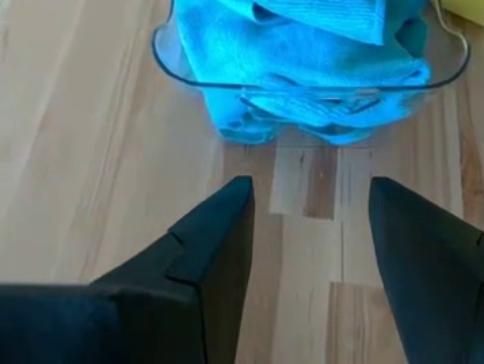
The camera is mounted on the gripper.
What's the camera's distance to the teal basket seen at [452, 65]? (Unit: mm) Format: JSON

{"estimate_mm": 350}

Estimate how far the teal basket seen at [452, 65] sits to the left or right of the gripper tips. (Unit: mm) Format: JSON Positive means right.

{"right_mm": 129}

